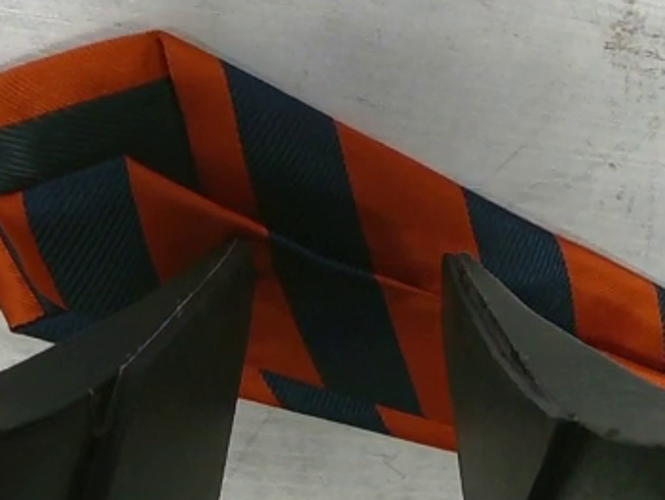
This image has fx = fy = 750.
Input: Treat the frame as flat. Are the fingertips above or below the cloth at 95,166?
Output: Below.
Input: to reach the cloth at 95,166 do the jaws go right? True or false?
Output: False.
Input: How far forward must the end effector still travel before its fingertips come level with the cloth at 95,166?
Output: 10 millimeters.
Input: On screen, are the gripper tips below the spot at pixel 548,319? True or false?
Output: False.
